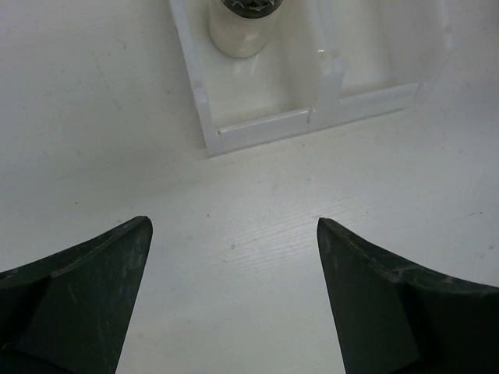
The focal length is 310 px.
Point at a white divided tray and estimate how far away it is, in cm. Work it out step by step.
Position in the image: (341, 61)
Endpoints: (190, 78), (445, 15)
Span in the image = √((445 - 190)² + (78 - 15)²) = 263 px
Real span ≈ 23.8 cm
Depth = focal length × real span / span in the image = 310 × 23.8 / 263 = 28.1 cm
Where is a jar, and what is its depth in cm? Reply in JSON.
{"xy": [242, 23], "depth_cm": 25.0}
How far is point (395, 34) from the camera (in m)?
0.33
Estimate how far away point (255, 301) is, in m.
0.35
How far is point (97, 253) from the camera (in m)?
0.10
